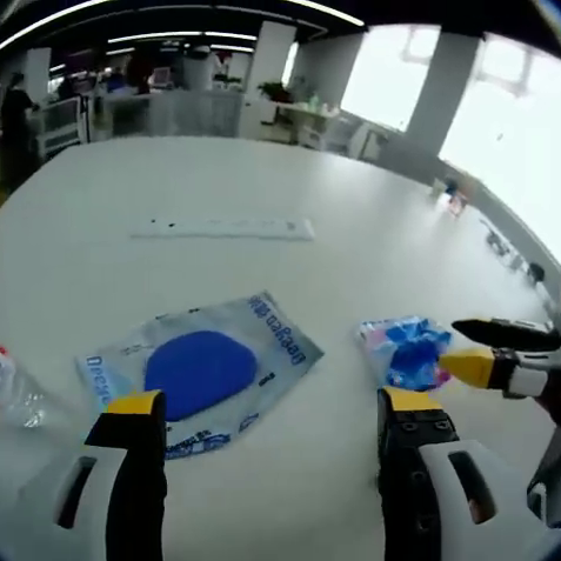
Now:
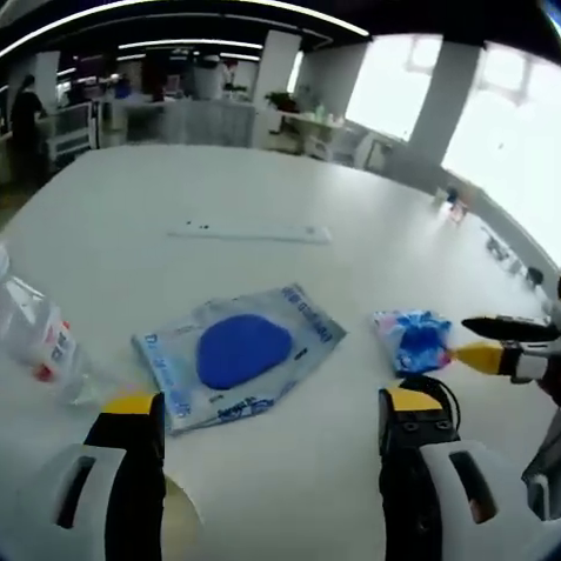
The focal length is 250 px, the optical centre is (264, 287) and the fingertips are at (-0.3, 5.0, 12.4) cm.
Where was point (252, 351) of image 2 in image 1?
[209, 375]
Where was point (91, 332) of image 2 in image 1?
[35, 351]
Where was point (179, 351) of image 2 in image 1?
[125, 375]
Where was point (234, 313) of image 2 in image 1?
[189, 329]
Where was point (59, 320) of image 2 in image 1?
out of view
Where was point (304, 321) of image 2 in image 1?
[272, 339]
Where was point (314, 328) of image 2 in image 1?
[284, 347]
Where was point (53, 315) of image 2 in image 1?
out of view
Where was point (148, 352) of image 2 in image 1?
[89, 376]
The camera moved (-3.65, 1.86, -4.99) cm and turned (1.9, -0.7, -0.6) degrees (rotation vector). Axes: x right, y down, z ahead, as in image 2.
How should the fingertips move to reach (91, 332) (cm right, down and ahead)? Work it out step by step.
Match in image 1: (35, 351)
Lens distortion: too large to triangulate
Estimated depth ≈ 23.9 cm
Right of the camera ≈ -20.4 cm
Down from the camera ≈ 5.2 cm
From the fingertips = (right, down, depth) - fingertips = (-20.4, 5.2, 23.9) - (-0.3, 5.0, 12.4) = (-20.1, 0.2, 11.5) cm
Between the fingers? no
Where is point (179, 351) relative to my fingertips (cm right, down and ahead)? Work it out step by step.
Match in image 1: (125, 375)
Lens distortion: too large to triangulate
Estimated depth ≈ 24.1 cm
Right of the camera ≈ -8.7 cm
Down from the camera ≈ 6.5 cm
From the fingertips = (right, down, depth) - fingertips = (-8.7, 6.5, 24.1) - (-0.3, 5.0, 12.4) = (-8.4, 1.5, 11.7) cm
Between the fingers? no
